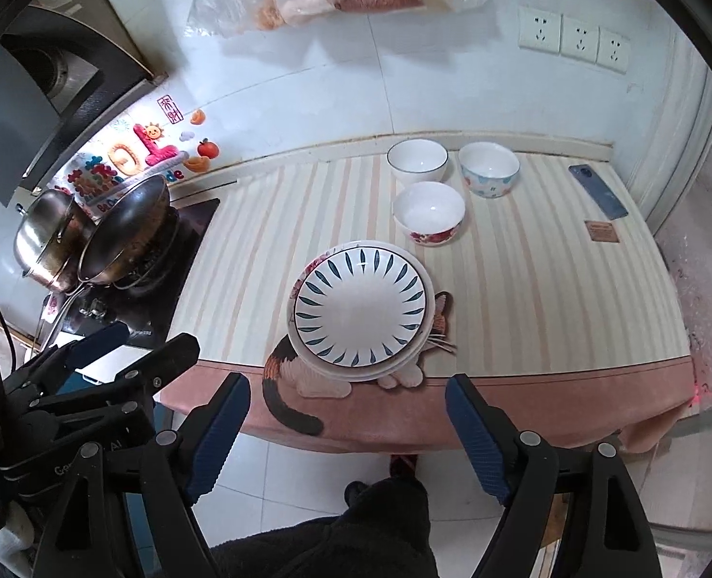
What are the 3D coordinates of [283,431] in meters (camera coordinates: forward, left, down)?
(0.380, 0.103, 0.202)

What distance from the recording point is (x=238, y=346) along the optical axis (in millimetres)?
455

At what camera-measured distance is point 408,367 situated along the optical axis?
0.381 m

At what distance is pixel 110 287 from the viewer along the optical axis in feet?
2.072

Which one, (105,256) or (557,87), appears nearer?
(557,87)

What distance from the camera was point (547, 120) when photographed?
1.537 ft

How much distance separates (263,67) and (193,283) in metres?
0.464

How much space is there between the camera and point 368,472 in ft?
3.205

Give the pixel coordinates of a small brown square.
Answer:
[600,232]

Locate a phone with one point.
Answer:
(598,191)

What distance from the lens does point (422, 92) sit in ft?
1.574

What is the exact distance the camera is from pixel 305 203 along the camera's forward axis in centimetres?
58.6

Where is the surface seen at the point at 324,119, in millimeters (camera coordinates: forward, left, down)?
(558, 64, -361)

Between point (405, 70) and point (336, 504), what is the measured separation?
4.418 feet

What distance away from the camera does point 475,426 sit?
3.32 inches

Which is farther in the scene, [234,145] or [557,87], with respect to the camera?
[234,145]

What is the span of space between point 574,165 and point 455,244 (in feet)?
1.306

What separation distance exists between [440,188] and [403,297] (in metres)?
0.203

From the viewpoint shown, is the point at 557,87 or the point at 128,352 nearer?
the point at 557,87
